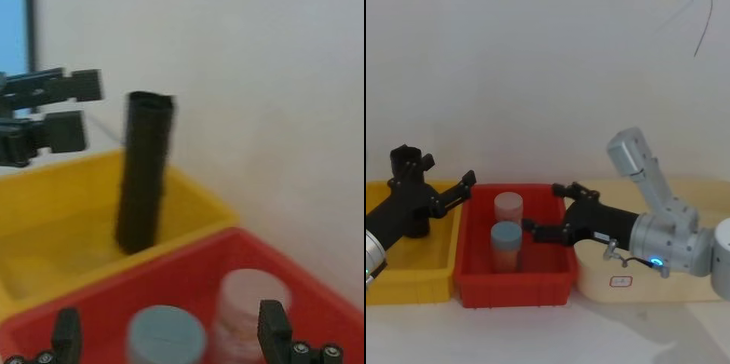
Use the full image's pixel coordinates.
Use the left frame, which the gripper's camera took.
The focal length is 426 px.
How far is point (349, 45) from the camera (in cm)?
33.4
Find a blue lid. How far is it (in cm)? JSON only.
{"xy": [164, 343], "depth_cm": 26.9}
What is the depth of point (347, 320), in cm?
32.9
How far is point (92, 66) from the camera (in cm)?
66.4
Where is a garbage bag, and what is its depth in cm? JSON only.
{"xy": [144, 173], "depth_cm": 38.1}
